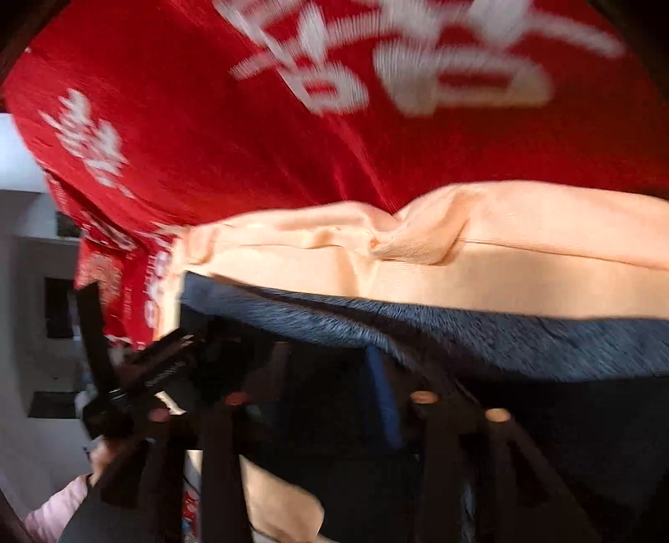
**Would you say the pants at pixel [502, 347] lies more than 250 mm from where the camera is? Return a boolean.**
False

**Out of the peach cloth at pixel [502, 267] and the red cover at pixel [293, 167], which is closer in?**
The peach cloth.

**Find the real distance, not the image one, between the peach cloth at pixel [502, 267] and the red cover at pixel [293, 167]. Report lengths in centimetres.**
14.5 cm.

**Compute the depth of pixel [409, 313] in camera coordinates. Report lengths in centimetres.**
14.5 cm.

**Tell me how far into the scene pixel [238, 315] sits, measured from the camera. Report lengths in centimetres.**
21.9 cm.

